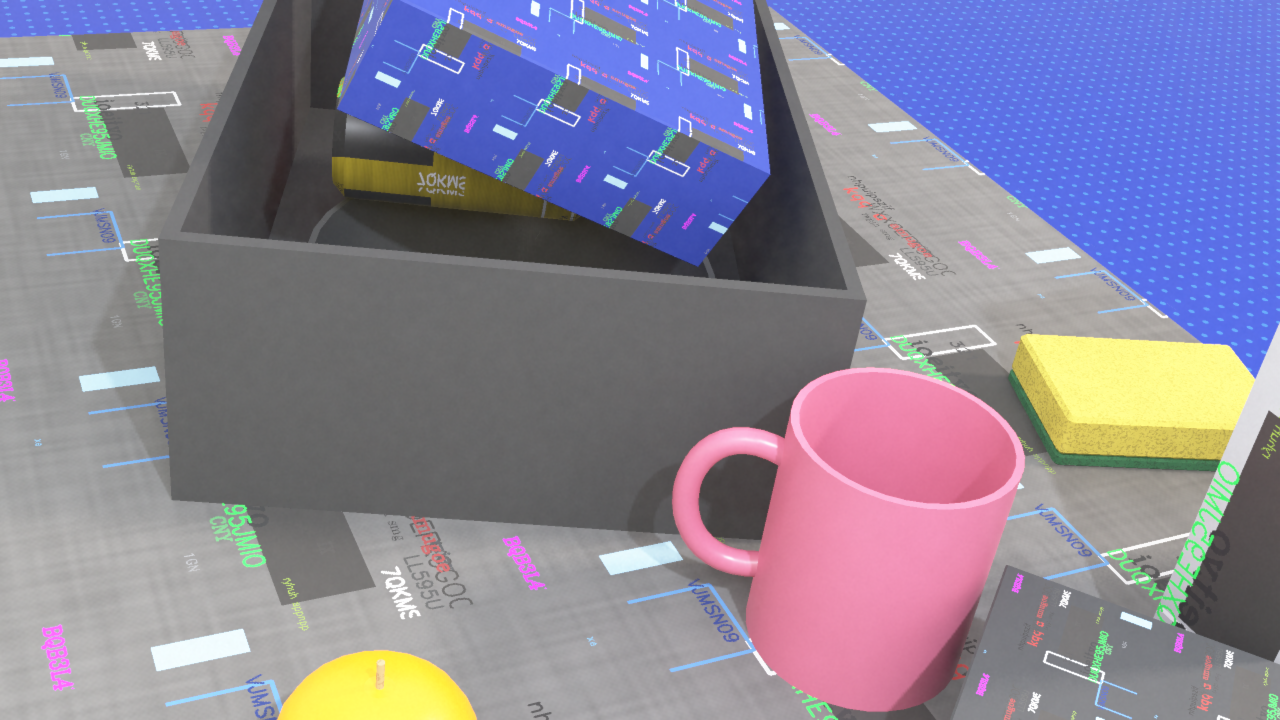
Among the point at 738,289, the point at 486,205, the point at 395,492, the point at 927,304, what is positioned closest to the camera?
the point at 738,289

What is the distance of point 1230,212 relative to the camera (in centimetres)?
302.5

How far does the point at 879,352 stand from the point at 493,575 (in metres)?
0.267

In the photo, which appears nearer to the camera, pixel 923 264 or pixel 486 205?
pixel 486 205

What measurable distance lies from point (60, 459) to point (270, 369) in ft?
0.369

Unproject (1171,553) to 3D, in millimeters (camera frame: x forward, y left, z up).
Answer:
(660, -233, -85)

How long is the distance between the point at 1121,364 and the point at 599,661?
1.066 feet

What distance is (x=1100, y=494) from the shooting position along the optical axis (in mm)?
690

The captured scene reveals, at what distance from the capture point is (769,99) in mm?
764

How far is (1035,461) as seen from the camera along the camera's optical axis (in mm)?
706

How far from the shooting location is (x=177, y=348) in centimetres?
56.5

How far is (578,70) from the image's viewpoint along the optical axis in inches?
23.37

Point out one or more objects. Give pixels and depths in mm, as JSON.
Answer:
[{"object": "mug", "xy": [857, 552], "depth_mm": 520}]

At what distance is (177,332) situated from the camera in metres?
0.561

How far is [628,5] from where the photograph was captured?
64.9 cm

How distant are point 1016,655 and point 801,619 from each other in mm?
79

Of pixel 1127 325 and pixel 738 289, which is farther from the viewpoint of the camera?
pixel 1127 325

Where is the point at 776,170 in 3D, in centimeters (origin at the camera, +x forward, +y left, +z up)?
(73.1, -6.6, 9.2)
